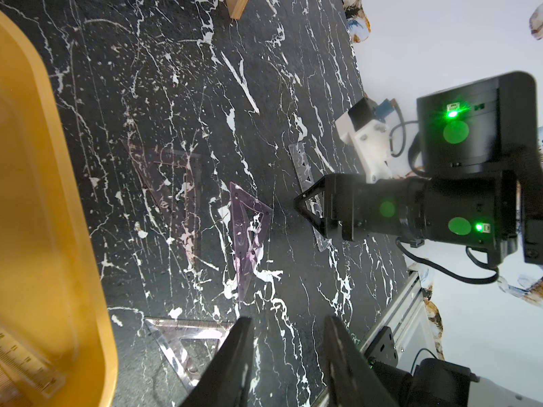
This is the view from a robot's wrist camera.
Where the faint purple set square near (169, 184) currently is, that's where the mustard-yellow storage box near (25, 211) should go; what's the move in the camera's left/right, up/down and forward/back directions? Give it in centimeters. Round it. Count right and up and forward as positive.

(6, 2, 7)

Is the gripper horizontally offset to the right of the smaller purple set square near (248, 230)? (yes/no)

Yes

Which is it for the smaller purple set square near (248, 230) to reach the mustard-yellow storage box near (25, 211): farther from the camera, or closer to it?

closer

